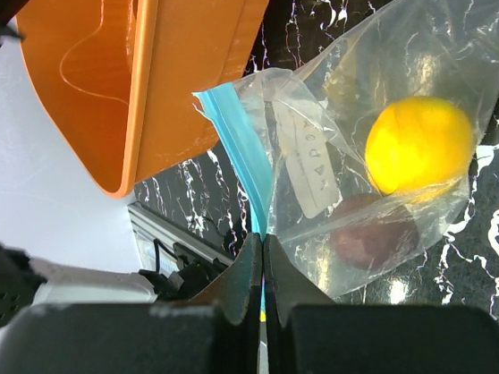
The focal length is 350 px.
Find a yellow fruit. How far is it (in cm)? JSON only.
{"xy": [419, 140], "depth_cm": 21.9}
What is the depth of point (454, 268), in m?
0.329
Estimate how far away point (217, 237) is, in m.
0.617
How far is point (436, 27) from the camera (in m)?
0.256
